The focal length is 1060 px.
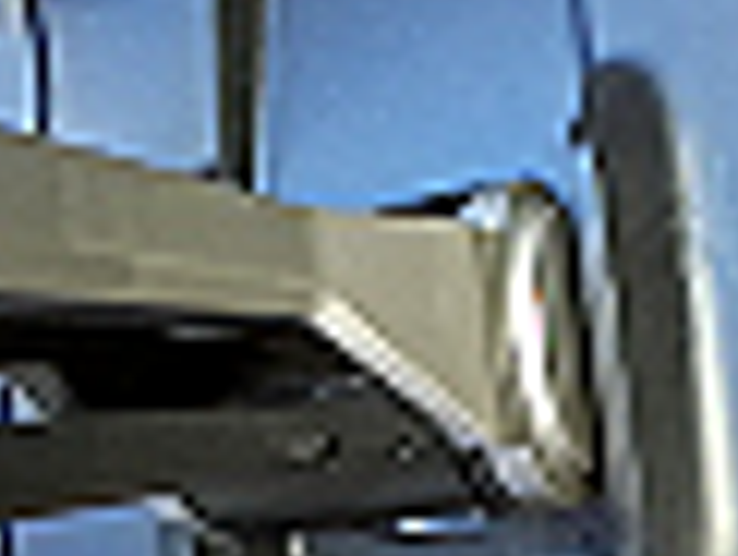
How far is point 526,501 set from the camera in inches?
15.12

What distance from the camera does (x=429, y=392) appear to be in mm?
313

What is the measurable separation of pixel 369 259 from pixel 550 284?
0.301 feet

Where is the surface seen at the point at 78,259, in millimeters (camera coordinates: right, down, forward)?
(-56, -3, 216)

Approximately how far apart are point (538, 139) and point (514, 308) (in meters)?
0.152

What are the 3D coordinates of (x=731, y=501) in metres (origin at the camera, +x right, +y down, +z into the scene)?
(0.136, 0.084, 0.380)

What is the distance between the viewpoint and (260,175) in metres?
0.556

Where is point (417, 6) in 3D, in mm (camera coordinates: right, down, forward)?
(26, -132, 536)

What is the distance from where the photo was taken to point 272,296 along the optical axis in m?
0.274

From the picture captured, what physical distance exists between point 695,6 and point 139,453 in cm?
30.6

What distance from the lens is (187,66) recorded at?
566 millimetres

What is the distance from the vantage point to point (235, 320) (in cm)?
27.4

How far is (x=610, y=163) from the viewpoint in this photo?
1.409 ft

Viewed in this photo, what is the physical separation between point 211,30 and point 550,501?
1.021 feet

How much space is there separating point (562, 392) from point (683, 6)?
17.4 cm

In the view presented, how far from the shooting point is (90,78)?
0.603 metres

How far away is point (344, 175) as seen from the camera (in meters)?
0.533
